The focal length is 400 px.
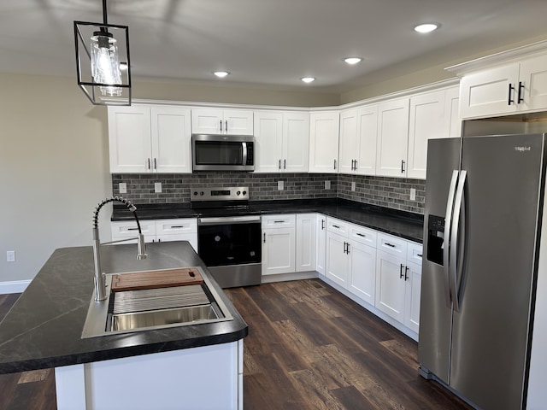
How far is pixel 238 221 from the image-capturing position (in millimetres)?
4574

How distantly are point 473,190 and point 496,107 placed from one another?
0.54 meters

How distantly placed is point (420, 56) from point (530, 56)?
128 centimetres

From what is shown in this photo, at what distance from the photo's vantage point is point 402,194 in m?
4.31

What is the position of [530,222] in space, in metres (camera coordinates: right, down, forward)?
(1.29, 0.09, 2.03)

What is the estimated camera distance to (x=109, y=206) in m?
4.80

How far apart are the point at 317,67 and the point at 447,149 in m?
1.76

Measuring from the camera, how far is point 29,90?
14.3 feet

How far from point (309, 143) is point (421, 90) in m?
1.80

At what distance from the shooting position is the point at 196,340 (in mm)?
1472

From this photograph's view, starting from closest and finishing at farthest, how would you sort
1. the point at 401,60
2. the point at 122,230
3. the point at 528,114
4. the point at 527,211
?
the point at 527,211, the point at 528,114, the point at 401,60, the point at 122,230

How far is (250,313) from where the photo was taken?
3949 mm

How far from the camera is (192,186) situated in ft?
16.3

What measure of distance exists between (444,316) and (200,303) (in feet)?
5.32

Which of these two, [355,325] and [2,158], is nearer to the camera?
[355,325]

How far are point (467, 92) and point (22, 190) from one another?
14.6ft

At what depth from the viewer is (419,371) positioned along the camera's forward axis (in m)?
2.86

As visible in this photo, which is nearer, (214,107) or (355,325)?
(355,325)

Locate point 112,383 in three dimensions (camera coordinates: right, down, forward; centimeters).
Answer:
(-58, 65, 146)

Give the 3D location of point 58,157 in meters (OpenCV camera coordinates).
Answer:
(-2.41, -0.53, 4.52)

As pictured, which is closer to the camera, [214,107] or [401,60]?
[401,60]

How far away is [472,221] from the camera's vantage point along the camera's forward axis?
234 cm

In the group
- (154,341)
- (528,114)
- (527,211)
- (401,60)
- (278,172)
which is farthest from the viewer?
(278,172)
